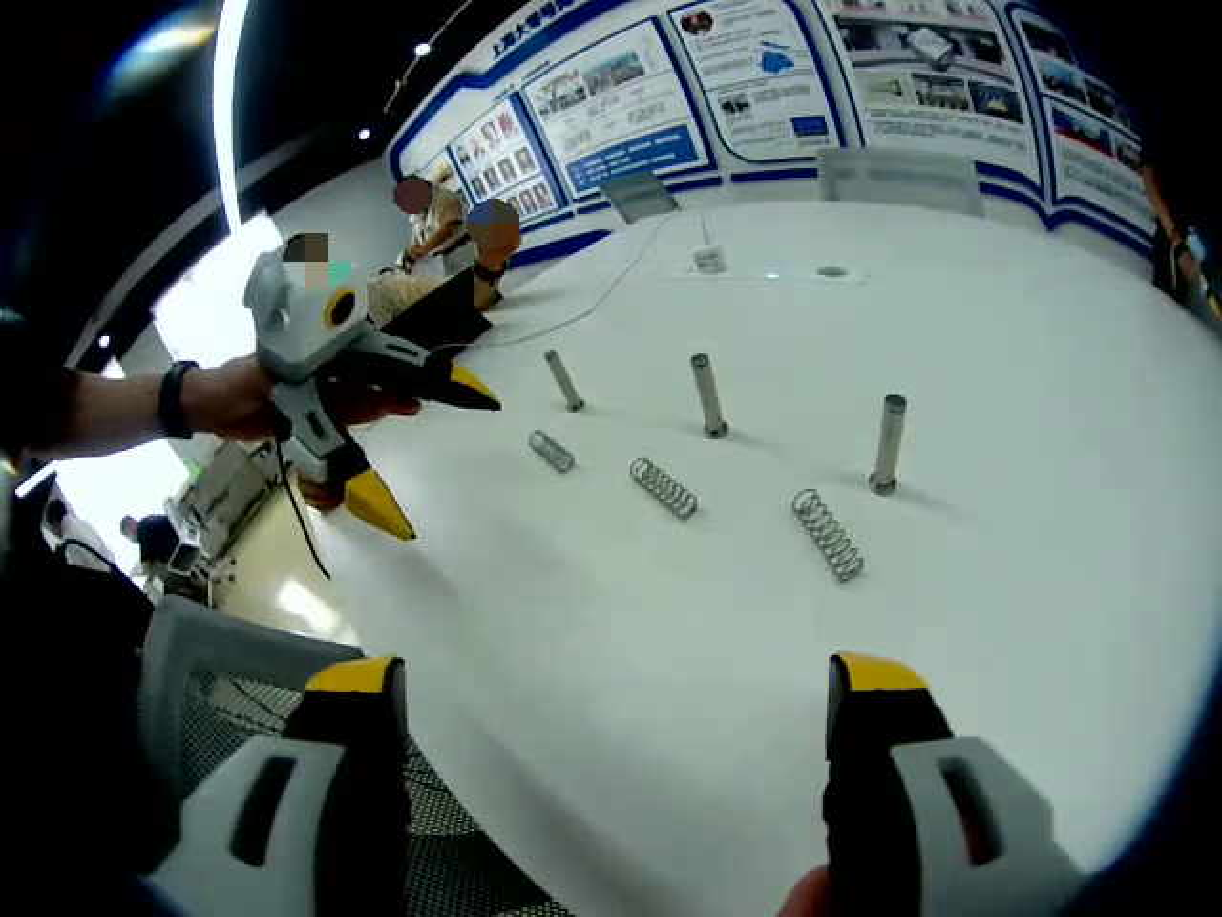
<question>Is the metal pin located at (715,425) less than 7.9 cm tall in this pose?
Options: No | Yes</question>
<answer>Yes</answer>
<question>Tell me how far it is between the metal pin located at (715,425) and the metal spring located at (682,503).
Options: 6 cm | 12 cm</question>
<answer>6 cm</answer>
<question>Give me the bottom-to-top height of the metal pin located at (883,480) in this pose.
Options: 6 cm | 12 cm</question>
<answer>6 cm</answer>
